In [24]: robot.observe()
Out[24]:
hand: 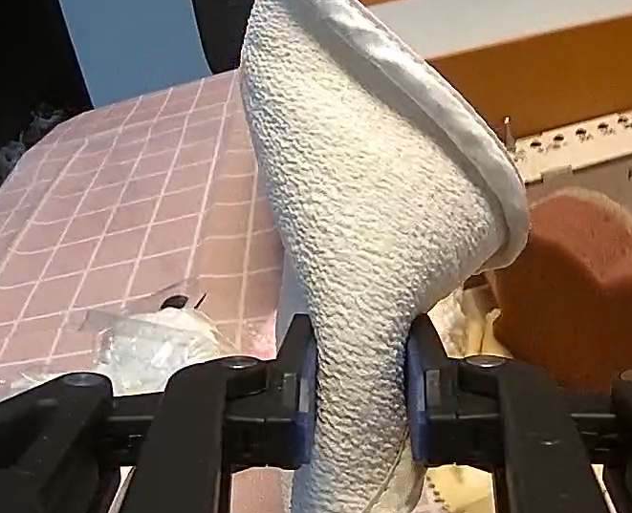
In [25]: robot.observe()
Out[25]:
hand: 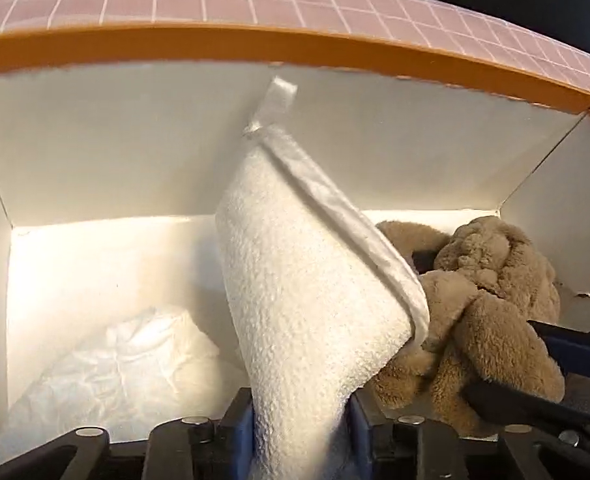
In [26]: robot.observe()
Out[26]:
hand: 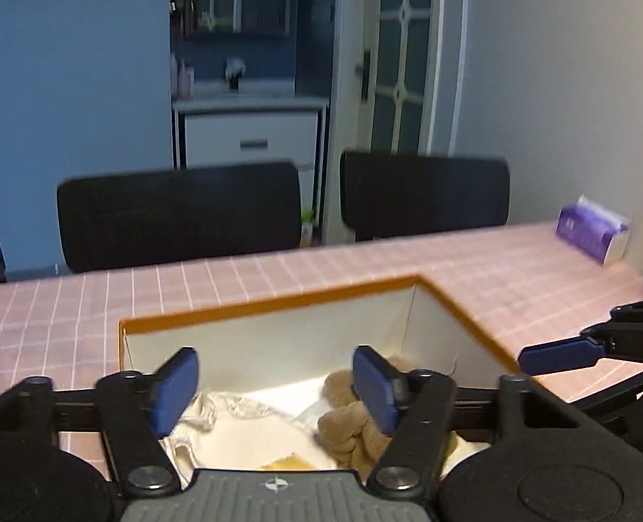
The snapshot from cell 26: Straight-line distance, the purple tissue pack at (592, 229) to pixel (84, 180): 96 cm.
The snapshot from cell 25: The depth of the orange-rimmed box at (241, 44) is 16 cm.
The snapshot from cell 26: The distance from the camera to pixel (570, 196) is 90 cm.
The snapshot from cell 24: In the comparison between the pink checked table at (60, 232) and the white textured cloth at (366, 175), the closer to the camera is the white textured cloth.
